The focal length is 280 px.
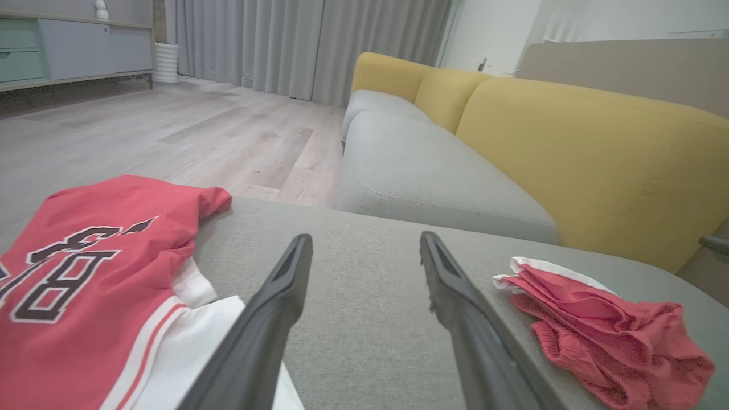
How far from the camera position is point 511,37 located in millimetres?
1792

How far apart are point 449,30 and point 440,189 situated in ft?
10.501

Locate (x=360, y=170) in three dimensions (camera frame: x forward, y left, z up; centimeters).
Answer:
(75.4, 1.1, 12.7)

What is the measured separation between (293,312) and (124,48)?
294.7 cm

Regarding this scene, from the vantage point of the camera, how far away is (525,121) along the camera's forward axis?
1027mm

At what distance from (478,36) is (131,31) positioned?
2.773 metres

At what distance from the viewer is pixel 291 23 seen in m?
3.190

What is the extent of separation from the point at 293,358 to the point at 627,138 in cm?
86.2

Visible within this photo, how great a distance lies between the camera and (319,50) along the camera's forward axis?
335.4 centimetres

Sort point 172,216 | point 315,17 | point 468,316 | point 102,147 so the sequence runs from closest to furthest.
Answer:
1. point 468,316
2. point 172,216
3. point 102,147
4. point 315,17

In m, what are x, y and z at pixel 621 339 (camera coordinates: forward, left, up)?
(0.217, -0.210, -0.100)

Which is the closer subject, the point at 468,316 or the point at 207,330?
the point at 468,316

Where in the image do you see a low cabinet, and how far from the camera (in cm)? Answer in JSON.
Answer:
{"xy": [74, 45], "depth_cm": 160.3}

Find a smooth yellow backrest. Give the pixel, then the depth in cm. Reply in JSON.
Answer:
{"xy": [598, 159], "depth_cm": 70.2}

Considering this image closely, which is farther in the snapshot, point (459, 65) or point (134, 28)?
point (459, 65)

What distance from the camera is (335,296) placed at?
0.906 ft

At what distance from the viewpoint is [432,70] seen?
2.550 meters

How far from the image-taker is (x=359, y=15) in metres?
3.199

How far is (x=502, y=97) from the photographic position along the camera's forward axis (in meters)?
1.222
